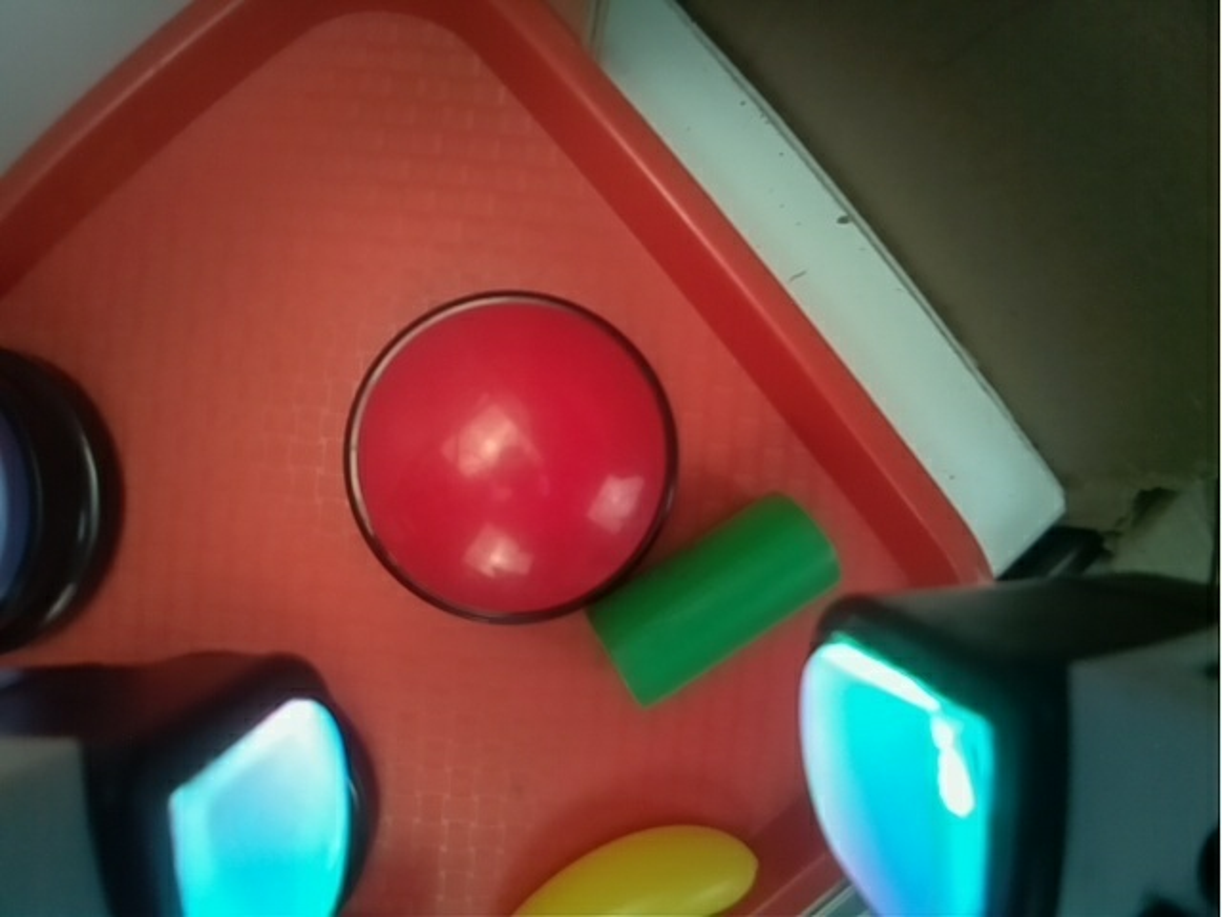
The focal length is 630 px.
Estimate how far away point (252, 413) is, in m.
0.17
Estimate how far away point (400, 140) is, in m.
0.18
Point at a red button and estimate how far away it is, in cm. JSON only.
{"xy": [510, 455], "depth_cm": 14.2}
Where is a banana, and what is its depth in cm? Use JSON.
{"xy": [642, 875], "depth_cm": 16.8}
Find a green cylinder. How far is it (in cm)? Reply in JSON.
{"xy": [711, 595], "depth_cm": 16.0}
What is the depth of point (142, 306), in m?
0.17
